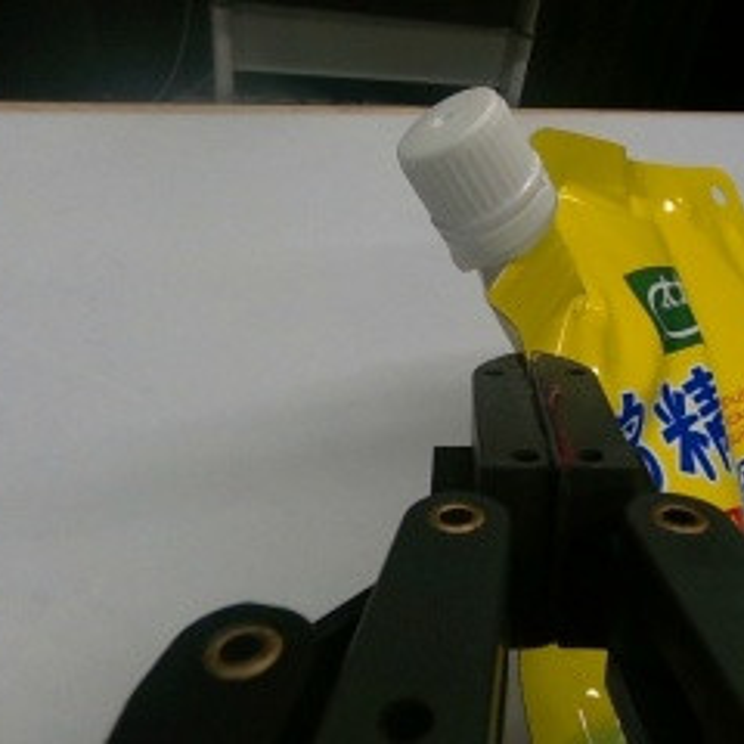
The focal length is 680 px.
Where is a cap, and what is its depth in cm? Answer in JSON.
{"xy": [475, 175], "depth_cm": 11.9}
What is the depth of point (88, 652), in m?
0.168
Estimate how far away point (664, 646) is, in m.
0.062
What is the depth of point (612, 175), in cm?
16.9
